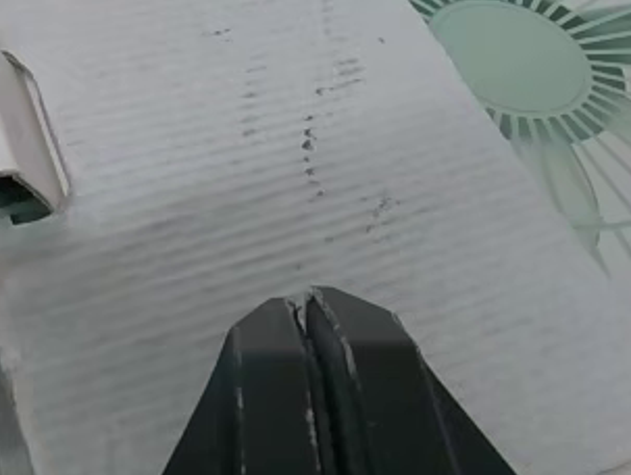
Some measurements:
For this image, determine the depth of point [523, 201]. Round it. That's 13cm.
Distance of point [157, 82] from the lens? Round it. It's 13cm away.
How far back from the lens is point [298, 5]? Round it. 14cm or so.
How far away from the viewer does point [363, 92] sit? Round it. It's about 13cm away.
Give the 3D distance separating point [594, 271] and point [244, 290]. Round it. Just about 5cm.
